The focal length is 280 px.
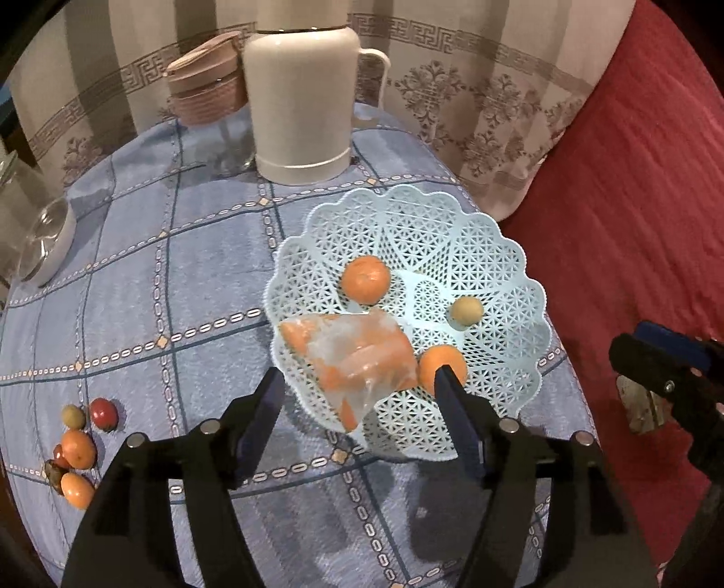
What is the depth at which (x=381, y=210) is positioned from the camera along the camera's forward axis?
240mm

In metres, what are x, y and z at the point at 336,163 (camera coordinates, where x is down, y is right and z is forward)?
(-0.159, -0.027, 0.302)

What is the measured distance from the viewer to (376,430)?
16.0 cm

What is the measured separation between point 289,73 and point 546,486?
44.4 cm

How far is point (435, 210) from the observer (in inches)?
9.54

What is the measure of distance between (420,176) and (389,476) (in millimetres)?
331

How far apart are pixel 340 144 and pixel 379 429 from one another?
0.291 metres

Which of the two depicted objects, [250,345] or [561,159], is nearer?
[250,345]

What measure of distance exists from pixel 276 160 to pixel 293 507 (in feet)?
1.100

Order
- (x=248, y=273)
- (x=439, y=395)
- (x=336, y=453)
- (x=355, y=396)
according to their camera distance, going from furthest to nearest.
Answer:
(x=248, y=273) > (x=336, y=453) > (x=355, y=396) > (x=439, y=395)

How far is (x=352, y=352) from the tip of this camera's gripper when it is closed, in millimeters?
37

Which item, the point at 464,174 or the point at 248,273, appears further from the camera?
the point at 464,174

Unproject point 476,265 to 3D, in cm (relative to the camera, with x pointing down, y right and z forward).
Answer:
(-3.1, 10.9, 24.4)

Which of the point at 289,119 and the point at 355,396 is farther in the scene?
the point at 289,119

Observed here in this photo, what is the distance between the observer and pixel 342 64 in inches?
7.58

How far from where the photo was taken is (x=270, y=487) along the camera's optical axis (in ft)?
0.535

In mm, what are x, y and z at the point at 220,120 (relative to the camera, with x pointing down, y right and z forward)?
(-188, -148, 224)

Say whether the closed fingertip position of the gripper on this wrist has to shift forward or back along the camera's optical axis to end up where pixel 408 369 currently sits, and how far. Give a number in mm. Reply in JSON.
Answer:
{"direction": "forward", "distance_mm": 48}

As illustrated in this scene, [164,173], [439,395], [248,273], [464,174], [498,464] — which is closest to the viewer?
[498,464]

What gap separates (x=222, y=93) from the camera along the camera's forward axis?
7.80 inches

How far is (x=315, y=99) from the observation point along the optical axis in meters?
0.216

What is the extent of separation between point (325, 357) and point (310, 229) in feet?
0.338

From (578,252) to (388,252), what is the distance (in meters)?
0.833

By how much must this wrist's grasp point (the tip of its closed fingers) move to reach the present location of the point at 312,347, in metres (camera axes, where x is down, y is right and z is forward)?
(-0.005, -0.028, 0.037)

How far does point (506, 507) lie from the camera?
0.043 meters

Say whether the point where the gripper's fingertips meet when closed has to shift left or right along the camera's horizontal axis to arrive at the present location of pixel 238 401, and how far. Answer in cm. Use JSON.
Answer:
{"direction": "left", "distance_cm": 4.3}

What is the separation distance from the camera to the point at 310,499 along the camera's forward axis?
16.3cm
